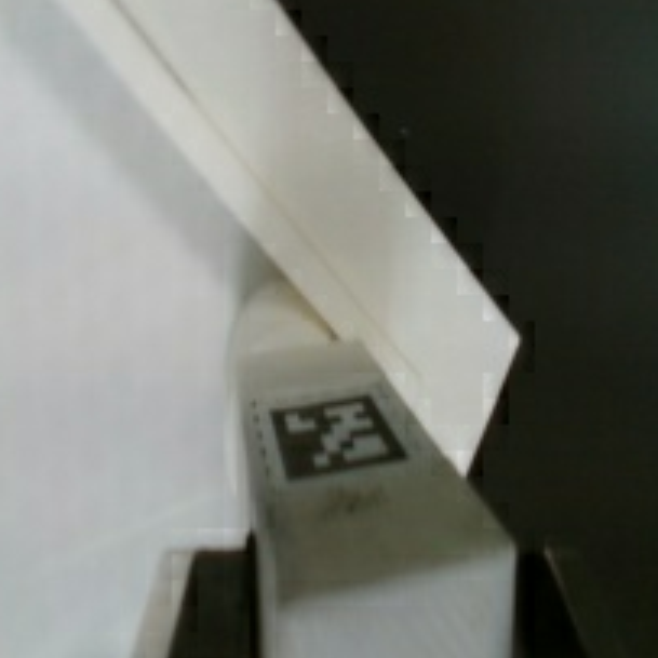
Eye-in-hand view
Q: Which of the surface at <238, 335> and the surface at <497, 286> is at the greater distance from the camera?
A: The surface at <497, 286>
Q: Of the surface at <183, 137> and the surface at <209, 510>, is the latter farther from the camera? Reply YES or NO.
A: YES
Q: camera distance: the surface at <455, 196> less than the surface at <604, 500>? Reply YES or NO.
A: YES
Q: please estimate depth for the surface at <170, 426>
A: Roughly 15.1cm
